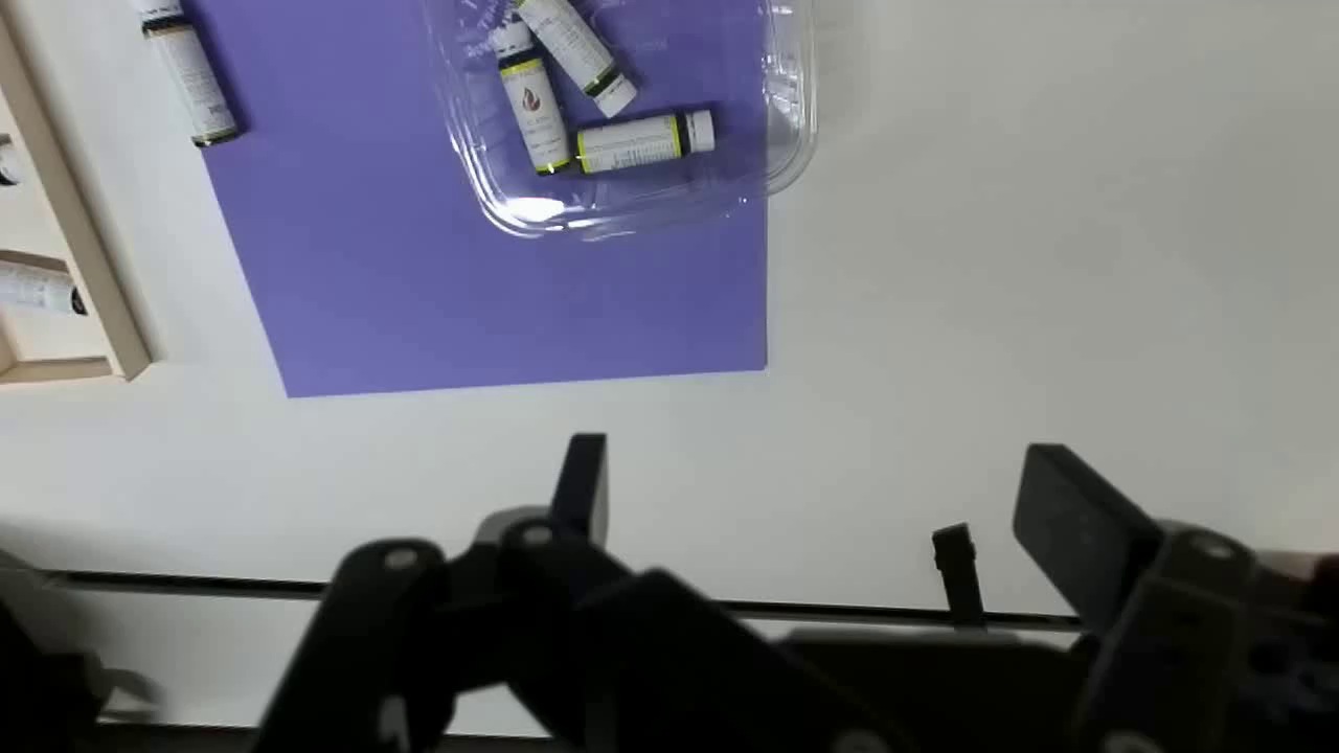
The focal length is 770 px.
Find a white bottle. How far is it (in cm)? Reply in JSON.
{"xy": [643, 142], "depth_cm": 43.2}
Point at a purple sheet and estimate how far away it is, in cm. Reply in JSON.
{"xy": [411, 301], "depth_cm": 49.6}
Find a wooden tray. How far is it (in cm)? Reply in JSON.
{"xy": [58, 346], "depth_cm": 50.0}
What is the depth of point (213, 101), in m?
0.419
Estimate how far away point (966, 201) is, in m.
0.478
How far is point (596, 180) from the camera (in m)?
0.459
